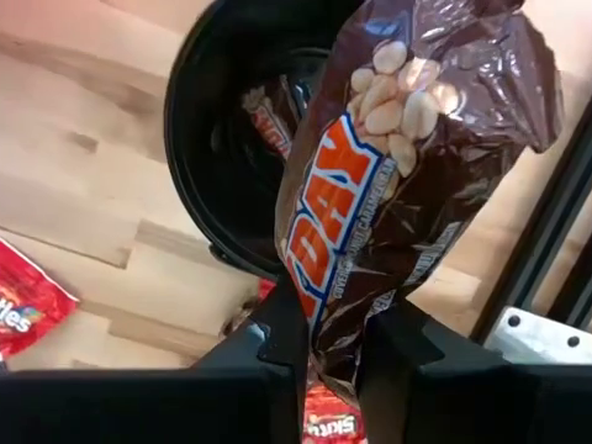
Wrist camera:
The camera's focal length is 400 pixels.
The distance from the camera to the brown candy bar located at x=396, y=173 is 66 mm.
Looking through the camera, the surface at x=412, y=400 is about 62 mm away.
Of the two, the surface at x=225, y=25 and the surface at x=371, y=209, the farther is the surface at x=225, y=25.
Of the surface at x=246, y=242 and the surface at x=62, y=120, the more distant from the viewpoint is the surface at x=62, y=120.
The range from the camera to the surface at x=179, y=296 is 313 mm.
From the viewpoint of this photo, the surface at x=370, y=107 is 69 mm away.
The distance from the brown candy bar located at x=396, y=173 to the surface at x=62, y=120 is 286 mm.
